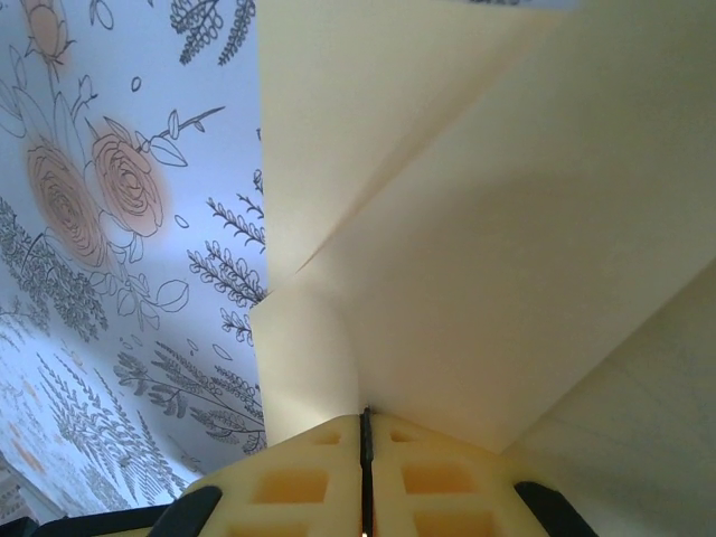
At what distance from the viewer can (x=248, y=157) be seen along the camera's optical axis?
0.262 feet

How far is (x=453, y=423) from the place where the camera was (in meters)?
0.078

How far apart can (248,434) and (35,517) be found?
686 millimetres

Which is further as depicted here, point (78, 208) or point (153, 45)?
point (78, 208)

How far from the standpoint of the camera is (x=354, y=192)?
0.230ft

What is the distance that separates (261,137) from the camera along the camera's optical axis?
7.6cm

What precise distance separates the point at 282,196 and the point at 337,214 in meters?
0.012

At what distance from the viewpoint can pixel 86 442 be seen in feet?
0.829

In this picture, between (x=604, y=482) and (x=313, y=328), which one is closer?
(x=604, y=482)

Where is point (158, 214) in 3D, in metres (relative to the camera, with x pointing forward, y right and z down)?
(0.105, -0.049, -0.013)

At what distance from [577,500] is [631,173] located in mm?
55

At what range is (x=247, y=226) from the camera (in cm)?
8.8

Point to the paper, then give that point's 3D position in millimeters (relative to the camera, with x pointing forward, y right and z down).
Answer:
[481, 247], at (62, 17, -3)

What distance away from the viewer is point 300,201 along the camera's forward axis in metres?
0.078

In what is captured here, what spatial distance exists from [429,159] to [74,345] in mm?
190

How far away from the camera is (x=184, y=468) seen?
0.575 feet

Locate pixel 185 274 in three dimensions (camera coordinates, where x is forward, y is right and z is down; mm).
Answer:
(110, -45, 2)
